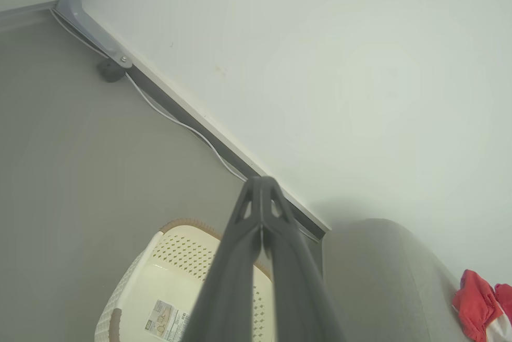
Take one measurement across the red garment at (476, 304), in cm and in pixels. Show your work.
Real size ≈ 8.7 cm
Endpoints: (458, 313), (495, 297)
Size in the image = √((495 − 458)² + (313 − 297)²) = 40 px
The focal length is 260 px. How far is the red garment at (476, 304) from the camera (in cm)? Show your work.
Distance = focal length × real size ÷ size in the image = 260 × 8.7 ÷ 40 = 56.5 cm
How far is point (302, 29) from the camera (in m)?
0.594
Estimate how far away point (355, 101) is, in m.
0.681
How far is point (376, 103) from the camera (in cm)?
67.3
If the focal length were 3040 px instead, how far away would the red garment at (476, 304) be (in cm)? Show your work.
Distance = focal length × real size ÷ size in the image = 3040 × 8.7 ÷ 40 = 661.2 cm
